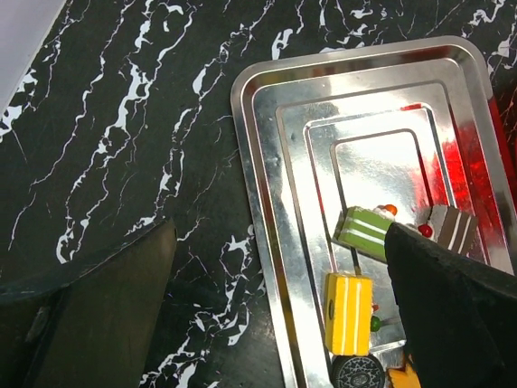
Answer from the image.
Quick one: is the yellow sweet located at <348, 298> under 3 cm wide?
Nope
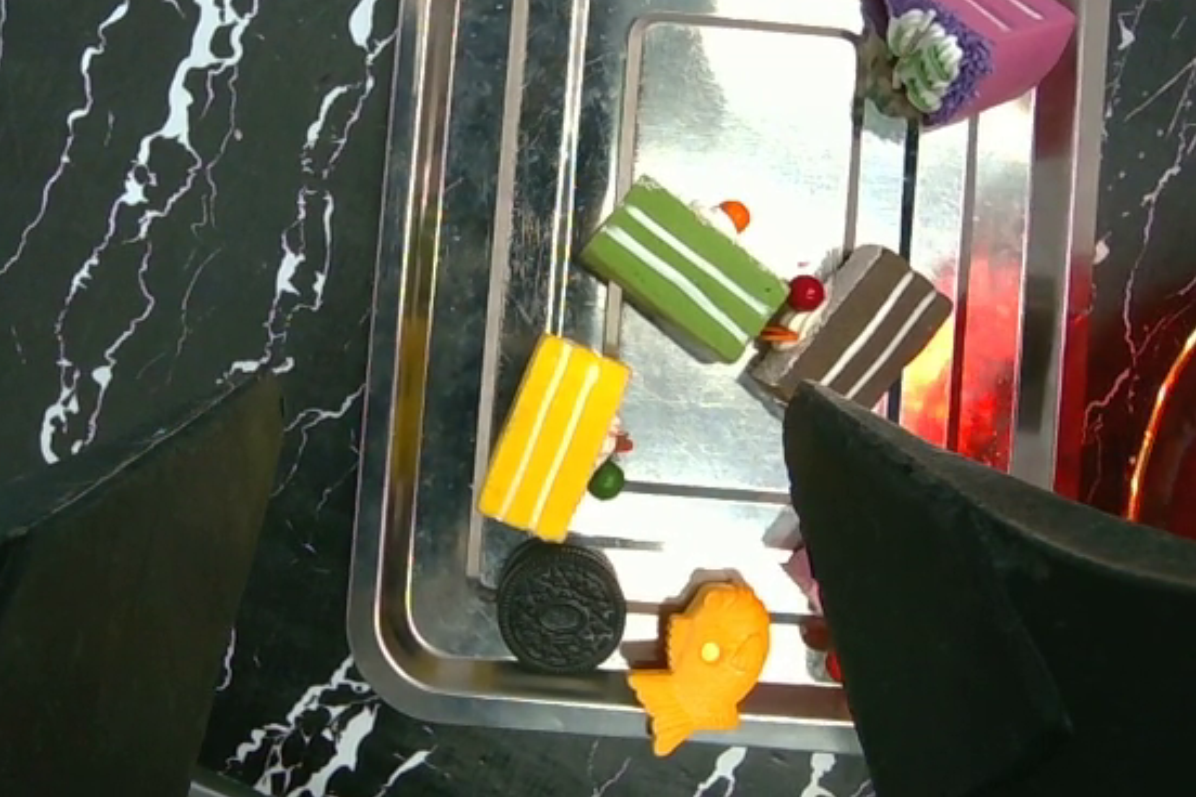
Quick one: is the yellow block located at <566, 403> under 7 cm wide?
Yep
